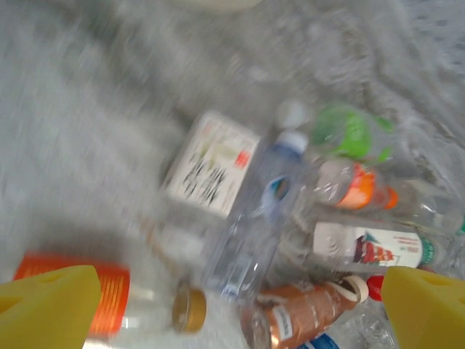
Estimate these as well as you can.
Q1. If a robot wrongly reported which side of the green label at (429, 249) the red label at (113, 276) is on, what did it report, right or left?
Options: left | right
A1. right

Q2. In a depth map coloured red for near and blue for far, would the green label at (429, 249) be redder than the red label at (113, 276)?
Options: yes | no
A2. no

Q3. Which of the two gets the larger horizontal pixel coordinate, the green label at (429, 249) or the red label at (113, 276)?
Options: the red label | the green label
A3. the green label

